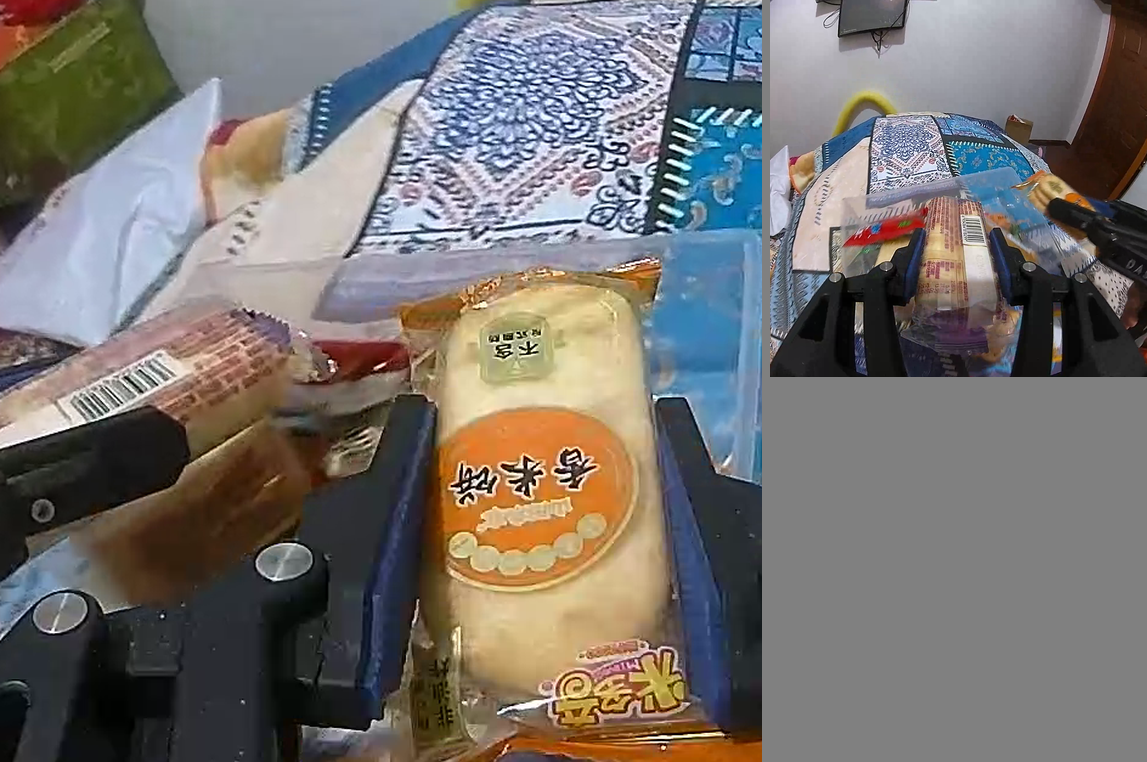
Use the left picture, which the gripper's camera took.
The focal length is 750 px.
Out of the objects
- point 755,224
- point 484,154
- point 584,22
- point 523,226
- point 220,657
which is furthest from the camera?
point 584,22

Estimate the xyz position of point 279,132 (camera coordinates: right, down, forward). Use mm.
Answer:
(-108, -244, 722)

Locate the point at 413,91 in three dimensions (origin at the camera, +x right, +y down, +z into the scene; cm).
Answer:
(1.7, -18.9, 46.9)

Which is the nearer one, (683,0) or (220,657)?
(220,657)

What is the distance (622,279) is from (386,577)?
7.3 cm

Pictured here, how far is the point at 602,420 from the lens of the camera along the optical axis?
10.6cm

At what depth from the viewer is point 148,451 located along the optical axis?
6.22 inches

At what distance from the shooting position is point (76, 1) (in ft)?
4.65

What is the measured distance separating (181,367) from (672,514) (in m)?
0.12

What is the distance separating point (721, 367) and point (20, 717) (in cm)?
26.2

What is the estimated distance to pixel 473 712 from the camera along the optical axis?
0.09 metres

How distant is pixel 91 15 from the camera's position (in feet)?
4.68

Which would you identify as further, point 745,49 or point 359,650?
point 745,49

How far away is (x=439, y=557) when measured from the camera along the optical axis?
10.2cm

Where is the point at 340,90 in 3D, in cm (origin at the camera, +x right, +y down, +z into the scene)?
(-4.2, -25.6, 63.9)

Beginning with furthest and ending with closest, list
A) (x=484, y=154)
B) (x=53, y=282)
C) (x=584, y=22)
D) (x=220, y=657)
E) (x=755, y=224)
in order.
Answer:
(x=53, y=282) > (x=584, y=22) > (x=484, y=154) > (x=755, y=224) > (x=220, y=657)

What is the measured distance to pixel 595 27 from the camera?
450mm

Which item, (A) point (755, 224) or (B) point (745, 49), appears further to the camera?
(B) point (745, 49)

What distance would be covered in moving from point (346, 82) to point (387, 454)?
1.951ft

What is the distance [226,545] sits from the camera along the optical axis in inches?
9.24

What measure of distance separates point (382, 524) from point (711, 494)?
41mm

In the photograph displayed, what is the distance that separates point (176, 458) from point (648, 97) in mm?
339

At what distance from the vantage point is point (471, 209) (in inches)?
15.76
